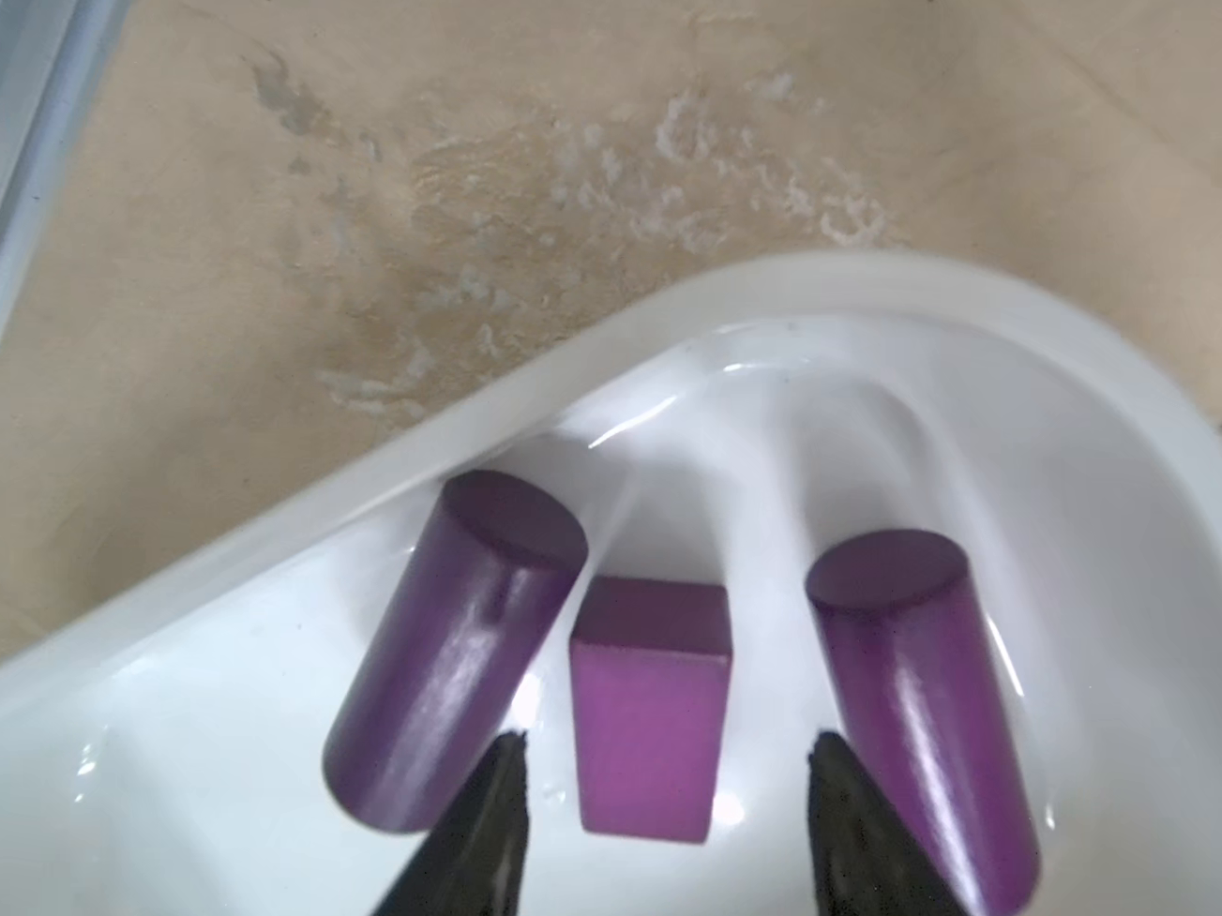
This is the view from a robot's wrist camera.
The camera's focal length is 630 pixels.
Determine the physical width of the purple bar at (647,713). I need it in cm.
2.8
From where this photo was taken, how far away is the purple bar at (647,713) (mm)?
117
